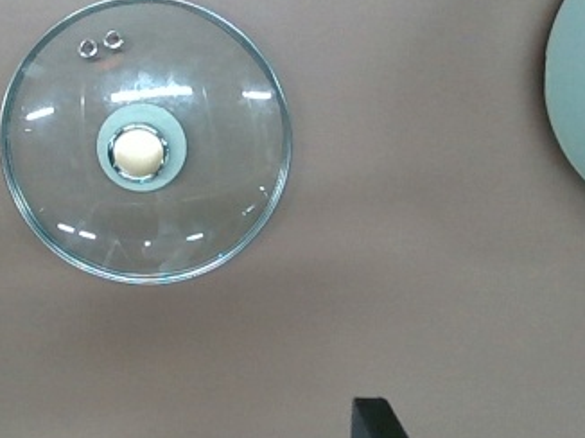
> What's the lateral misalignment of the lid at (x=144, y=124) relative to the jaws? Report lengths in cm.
2.7 centimetres to the left
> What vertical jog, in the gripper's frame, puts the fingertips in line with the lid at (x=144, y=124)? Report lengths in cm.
5.0 centimetres up
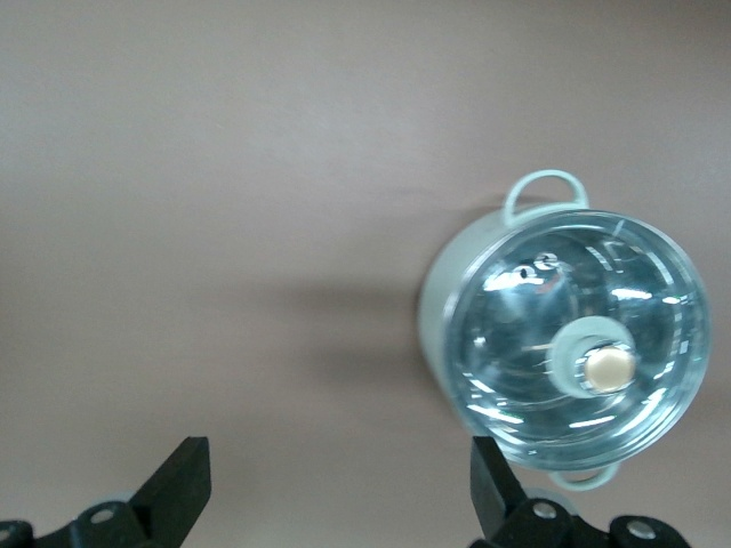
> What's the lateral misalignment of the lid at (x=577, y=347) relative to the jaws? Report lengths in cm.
17.2 centimetres to the right
